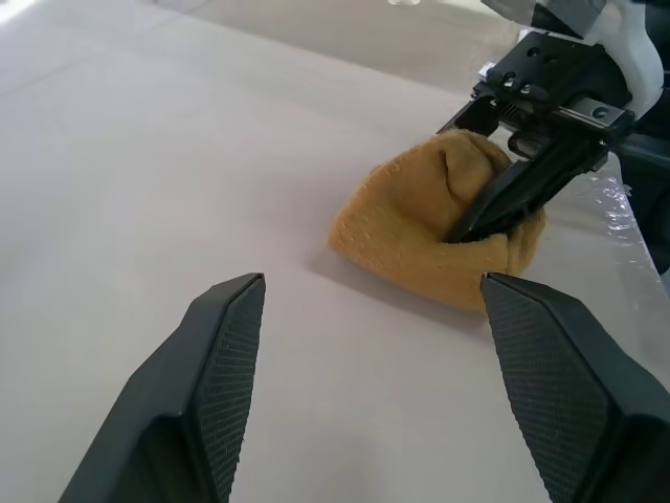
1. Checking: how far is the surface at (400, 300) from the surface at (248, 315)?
93 millimeters
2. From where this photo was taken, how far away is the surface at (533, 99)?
178 millimeters
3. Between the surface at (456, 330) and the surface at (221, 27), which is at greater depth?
The surface at (221, 27)
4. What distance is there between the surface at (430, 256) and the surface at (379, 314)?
32 millimeters
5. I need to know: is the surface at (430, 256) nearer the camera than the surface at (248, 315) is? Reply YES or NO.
NO
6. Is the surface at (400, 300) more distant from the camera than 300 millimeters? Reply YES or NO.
NO
